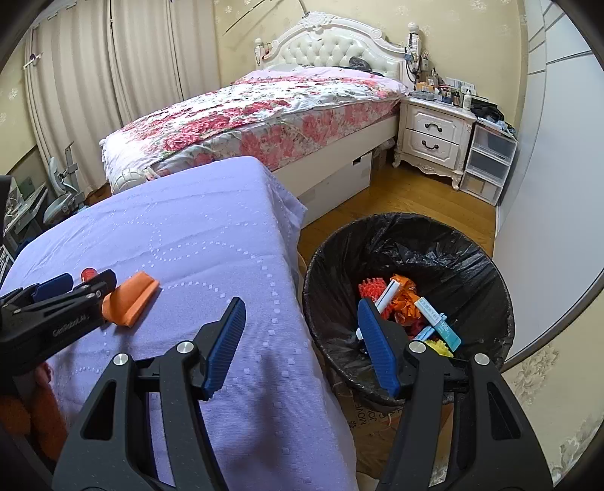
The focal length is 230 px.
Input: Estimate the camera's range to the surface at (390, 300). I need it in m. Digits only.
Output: 0.289
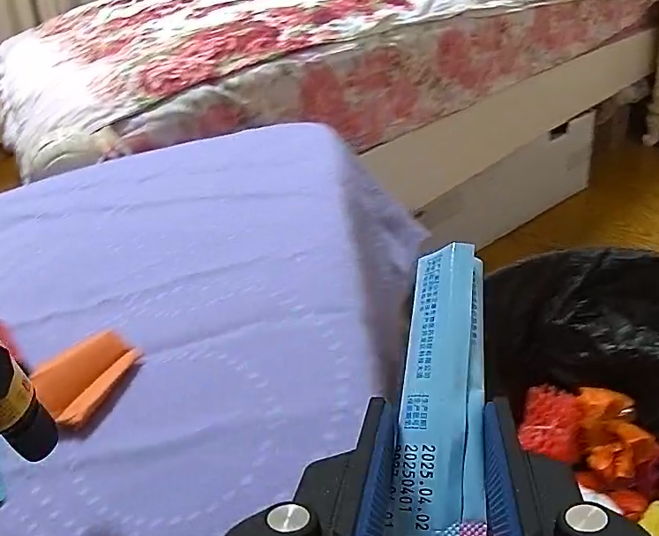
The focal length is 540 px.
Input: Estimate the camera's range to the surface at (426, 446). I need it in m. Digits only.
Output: 0.110
